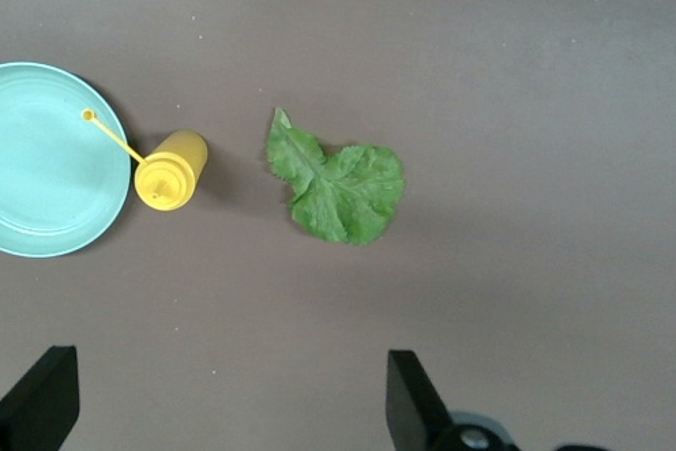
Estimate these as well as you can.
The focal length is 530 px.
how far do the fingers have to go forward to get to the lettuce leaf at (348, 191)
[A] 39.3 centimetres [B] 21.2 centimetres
A
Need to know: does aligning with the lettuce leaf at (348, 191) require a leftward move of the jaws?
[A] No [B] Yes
A
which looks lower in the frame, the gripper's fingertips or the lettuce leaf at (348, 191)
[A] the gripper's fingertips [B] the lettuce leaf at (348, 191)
A
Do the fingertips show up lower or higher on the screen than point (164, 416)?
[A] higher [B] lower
A
